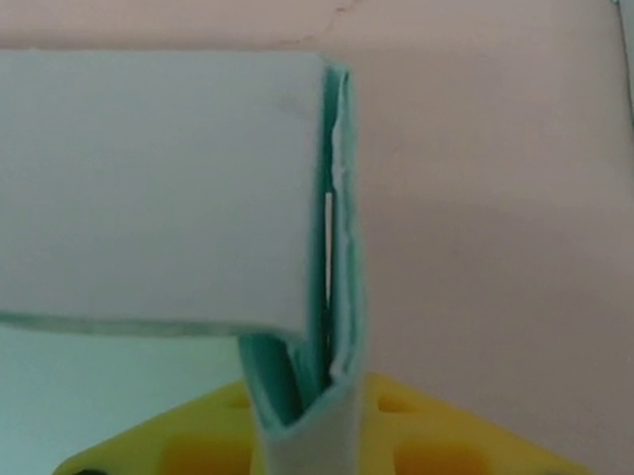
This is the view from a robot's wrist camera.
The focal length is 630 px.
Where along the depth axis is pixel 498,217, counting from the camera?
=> Maybe 15.4 centimeters.
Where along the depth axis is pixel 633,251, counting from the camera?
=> Maybe 15.1 centimeters.
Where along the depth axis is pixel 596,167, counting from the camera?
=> Maybe 15.8 centimeters.
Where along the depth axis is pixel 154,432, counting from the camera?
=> Maybe 7.5 centimeters.
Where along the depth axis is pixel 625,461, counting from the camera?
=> Maybe 13.6 centimeters.
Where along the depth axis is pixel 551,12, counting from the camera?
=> Maybe 17.4 centimeters.
